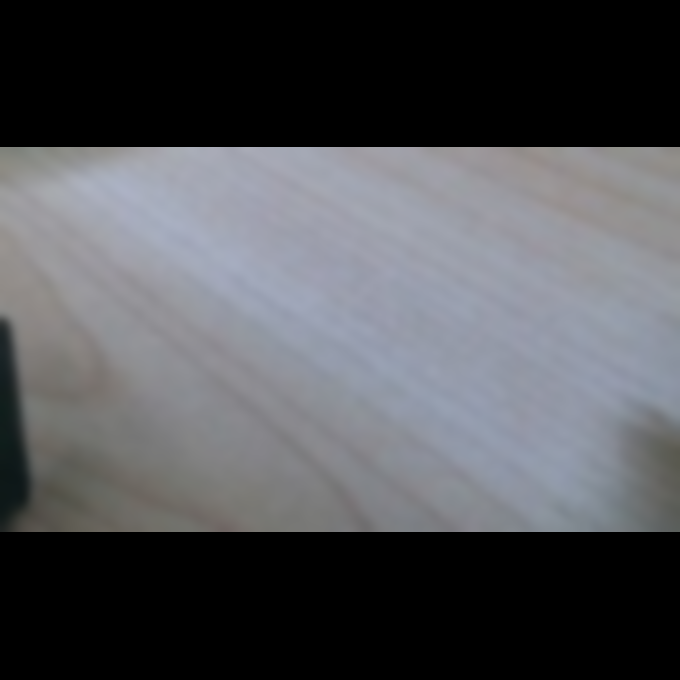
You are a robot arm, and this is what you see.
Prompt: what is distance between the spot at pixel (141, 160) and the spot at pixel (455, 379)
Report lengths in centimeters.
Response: 5.6 cm

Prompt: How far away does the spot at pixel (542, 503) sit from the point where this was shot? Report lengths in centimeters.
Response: 10.2 cm

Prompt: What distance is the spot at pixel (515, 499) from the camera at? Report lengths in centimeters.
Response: 10.2 cm

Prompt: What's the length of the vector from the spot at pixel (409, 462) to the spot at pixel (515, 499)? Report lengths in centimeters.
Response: 1.4 cm

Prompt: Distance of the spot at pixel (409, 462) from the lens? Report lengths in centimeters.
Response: 10.4 cm

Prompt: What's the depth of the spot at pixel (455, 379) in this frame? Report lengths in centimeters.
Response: 10.9 cm

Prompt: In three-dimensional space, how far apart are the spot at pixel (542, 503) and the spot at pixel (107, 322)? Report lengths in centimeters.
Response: 6.1 cm

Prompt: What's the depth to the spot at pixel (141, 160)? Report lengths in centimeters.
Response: 12.0 cm

